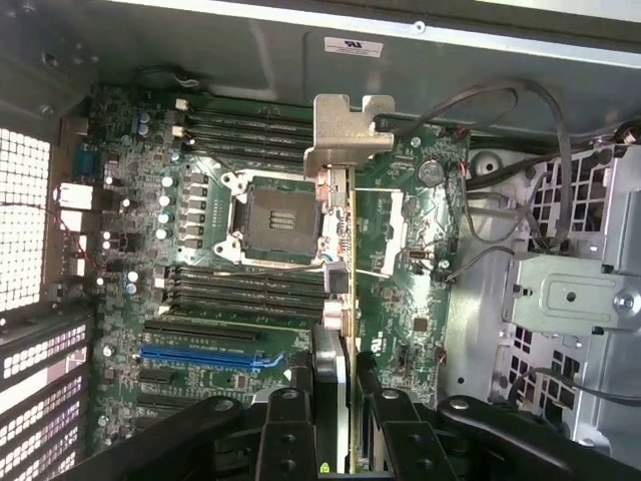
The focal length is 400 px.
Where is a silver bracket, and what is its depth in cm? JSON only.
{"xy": [557, 295], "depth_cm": 24.4}
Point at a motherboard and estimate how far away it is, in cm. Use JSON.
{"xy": [225, 258], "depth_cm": 31.5}
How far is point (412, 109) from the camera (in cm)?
29.4
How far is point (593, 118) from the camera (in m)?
0.262
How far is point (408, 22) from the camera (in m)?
0.166
